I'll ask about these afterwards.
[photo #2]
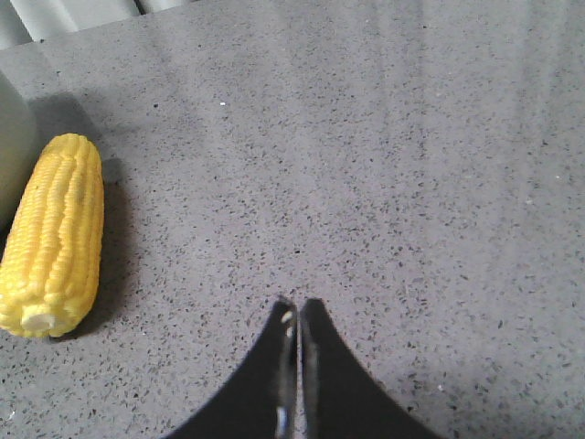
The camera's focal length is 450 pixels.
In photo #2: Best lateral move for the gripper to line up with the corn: left.
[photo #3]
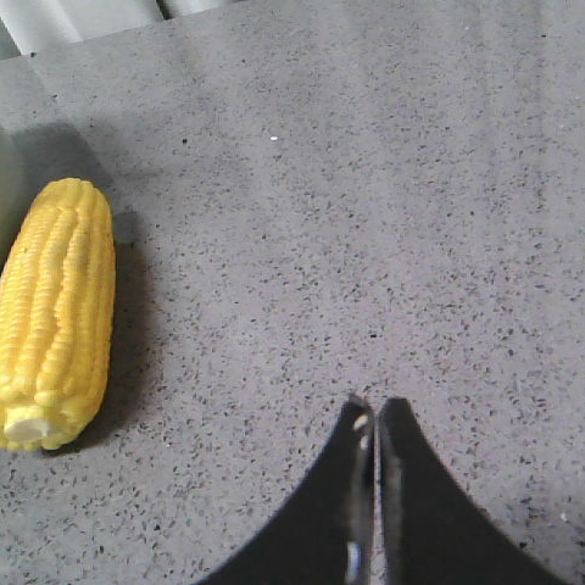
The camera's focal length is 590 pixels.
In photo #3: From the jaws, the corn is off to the left as seen in the photo.
